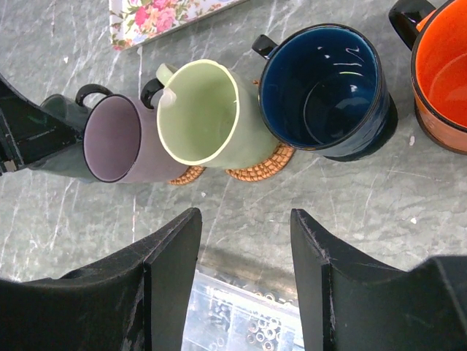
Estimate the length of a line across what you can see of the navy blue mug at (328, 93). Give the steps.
Real size ≈ 8.8 cm
Edges: (260, 106), (385, 83)
Apparent size = √((385 − 260)² + (106 − 83)²) = 127 px
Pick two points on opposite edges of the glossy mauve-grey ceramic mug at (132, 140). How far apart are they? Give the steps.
Real size ≈ 8.6 cm
Edges: (126, 96), (138, 182)
Apparent size = √((138 − 126)² + (182 − 96)²) = 87 px
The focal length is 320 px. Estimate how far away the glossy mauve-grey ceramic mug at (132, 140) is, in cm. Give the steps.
Distance from the camera = focal length × real size / apparent size = 320 × 8.6 / 87 = 31.6 cm
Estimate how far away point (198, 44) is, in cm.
38.7
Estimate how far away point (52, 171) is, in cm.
34.8
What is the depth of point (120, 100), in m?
0.317
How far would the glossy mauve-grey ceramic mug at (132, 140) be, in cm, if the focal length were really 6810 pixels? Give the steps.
Distance from the camera = focal length × real size / apparent size = 6810 × 8.6 / 87 = 673.2 cm
